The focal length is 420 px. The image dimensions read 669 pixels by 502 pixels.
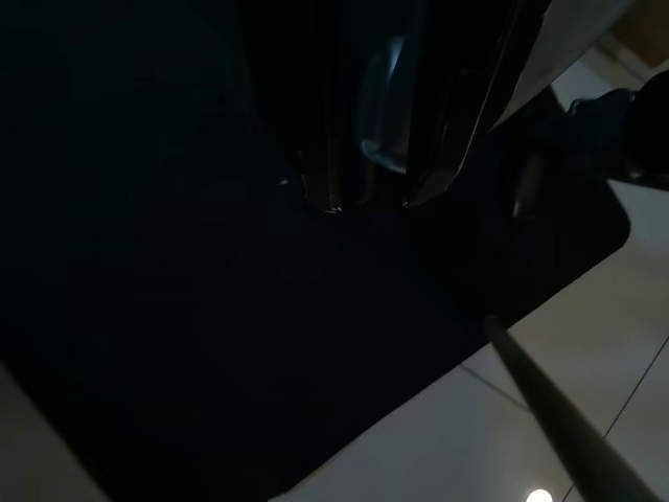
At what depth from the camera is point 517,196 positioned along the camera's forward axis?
0.661 m

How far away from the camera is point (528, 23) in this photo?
59 millimetres

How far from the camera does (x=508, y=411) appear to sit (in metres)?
0.682

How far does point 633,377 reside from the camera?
2.319 ft
